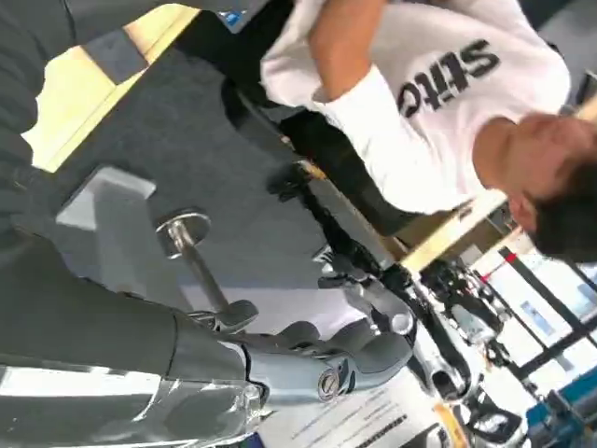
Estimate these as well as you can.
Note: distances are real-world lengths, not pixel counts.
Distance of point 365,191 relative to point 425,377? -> I get 0.941 m.
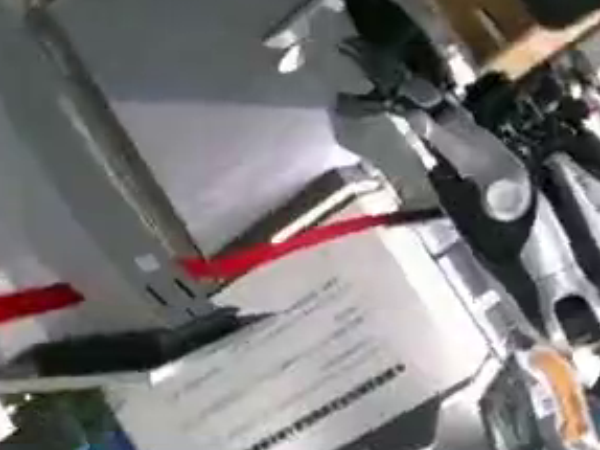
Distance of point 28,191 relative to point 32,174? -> I get 0.032 m.
